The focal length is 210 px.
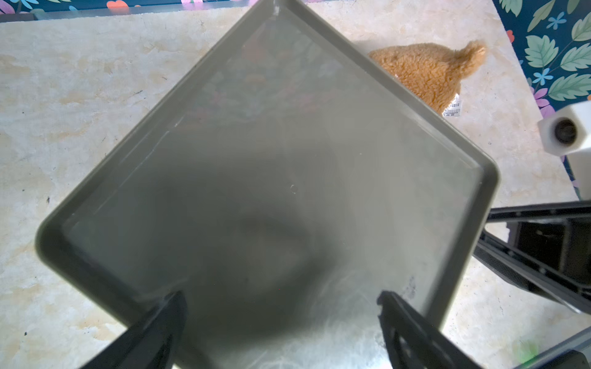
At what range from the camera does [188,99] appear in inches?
4.91

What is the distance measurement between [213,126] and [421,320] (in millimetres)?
131

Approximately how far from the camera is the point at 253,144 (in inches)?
4.95

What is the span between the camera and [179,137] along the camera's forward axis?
119mm

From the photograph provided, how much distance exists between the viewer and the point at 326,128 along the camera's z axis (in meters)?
0.135

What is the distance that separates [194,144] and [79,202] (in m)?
0.063

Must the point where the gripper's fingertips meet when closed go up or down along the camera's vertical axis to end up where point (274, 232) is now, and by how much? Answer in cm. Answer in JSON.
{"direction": "up", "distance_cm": 2.5}

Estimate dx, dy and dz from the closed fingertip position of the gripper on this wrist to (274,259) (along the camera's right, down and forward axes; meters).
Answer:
(-0.007, -0.012, 0.021)

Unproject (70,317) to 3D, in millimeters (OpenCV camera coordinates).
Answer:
(-278, 159, 264)

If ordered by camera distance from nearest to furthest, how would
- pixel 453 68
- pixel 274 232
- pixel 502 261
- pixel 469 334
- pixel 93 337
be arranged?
pixel 274 232 → pixel 502 261 → pixel 453 68 → pixel 93 337 → pixel 469 334

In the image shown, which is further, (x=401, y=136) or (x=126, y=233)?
(x=401, y=136)

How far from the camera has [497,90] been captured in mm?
459

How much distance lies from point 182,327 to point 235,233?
0.046 m

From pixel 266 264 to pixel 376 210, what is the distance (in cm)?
8.2

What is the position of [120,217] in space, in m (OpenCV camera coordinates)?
(-0.087, 0.016, 0.108)

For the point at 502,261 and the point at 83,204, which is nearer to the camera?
the point at 83,204

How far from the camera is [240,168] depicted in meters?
0.122

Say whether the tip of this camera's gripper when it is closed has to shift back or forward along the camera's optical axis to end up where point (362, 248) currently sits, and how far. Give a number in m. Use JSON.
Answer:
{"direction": "forward", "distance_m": 0.042}

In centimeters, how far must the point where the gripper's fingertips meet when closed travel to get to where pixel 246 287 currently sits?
2.7

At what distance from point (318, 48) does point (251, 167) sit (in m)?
0.093

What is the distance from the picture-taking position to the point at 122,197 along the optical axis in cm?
11.0

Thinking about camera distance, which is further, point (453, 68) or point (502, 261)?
point (453, 68)

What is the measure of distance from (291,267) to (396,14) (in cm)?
57.3

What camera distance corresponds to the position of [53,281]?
26.9 cm

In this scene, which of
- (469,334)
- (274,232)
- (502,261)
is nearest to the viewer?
(274,232)

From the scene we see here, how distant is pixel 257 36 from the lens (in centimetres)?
13.8

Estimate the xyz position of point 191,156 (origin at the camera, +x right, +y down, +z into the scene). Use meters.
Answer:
(-0.054, -0.016, 0.119)
